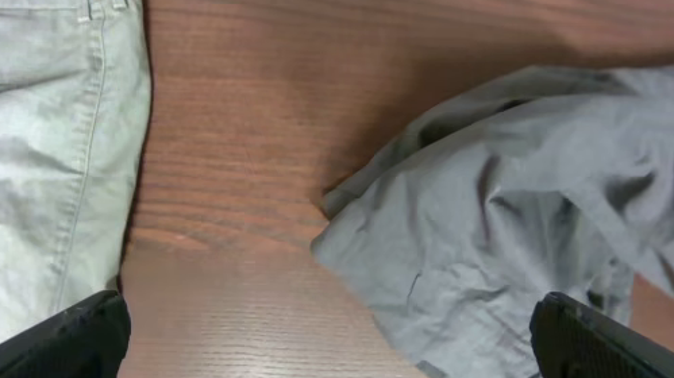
Which way is the khaki shorts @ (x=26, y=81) from the gripper, left or right? -> left
Should the TCP slide left or right to align with the grey cloth @ (x=572, y=180)? -> right
If the gripper moves 23 cm in the direction it points, is it still short of the grey cloth @ (x=572, y=180), or not? (Y/N) -> N
How far in front of the tool tip does the khaki shorts sit along the approach axis, ignoring sideways offset? -> 25.8 cm
